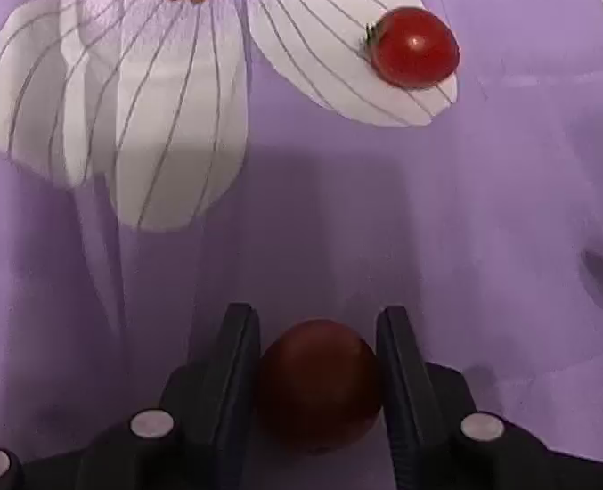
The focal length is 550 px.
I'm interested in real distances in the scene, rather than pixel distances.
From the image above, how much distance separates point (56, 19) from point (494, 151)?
0.490ft

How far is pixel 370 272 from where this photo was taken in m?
0.149

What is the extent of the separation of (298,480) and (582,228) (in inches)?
4.87

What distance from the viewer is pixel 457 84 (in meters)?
0.187

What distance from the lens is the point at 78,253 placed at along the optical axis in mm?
119

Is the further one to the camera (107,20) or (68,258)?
(107,20)

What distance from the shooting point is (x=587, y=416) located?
0.139 meters

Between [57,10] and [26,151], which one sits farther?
[57,10]

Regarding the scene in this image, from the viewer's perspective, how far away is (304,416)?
10.5cm

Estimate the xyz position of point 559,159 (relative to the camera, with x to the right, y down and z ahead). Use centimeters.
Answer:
(9.4, -3.0, 18.1)

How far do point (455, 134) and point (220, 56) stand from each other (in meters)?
0.082

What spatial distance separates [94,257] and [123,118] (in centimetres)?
4.8

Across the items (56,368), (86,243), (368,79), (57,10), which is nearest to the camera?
(56,368)

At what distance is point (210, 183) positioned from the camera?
5.88 inches

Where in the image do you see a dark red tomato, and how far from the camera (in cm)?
[320, 385], 10.5 cm

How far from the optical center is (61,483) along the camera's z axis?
72 mm

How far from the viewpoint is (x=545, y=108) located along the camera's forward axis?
19.0cm

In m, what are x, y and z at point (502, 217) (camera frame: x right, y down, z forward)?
(0.064, -0.008, 0.165)
